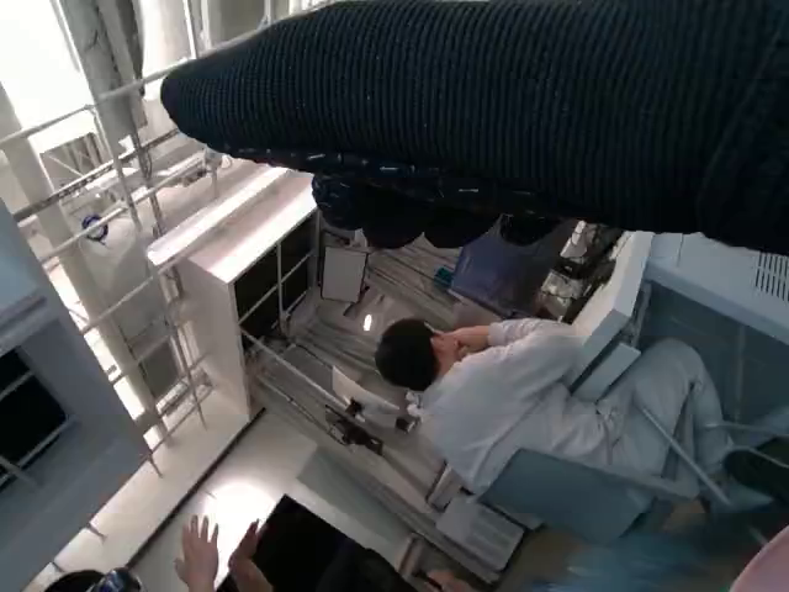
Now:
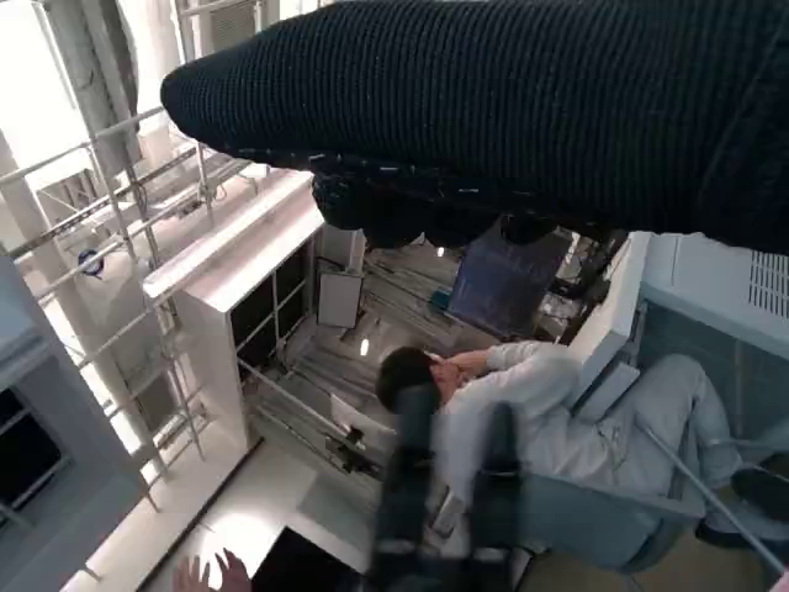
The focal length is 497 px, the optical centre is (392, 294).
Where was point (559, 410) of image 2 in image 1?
[557, 387]
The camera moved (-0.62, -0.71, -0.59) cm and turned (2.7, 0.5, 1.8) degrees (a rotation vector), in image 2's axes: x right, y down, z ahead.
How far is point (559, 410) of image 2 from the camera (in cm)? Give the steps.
Same point in image 1: (557, 387)
Lens distortion: small
Corrected for the turn = (557, 387) rotated by (-2.7, -0.5, -1.8) degrees = (557, 406)
Shift in y = 406 − 410 = -4 px, too small to triangulate
Depth ≈ 95.8 cm
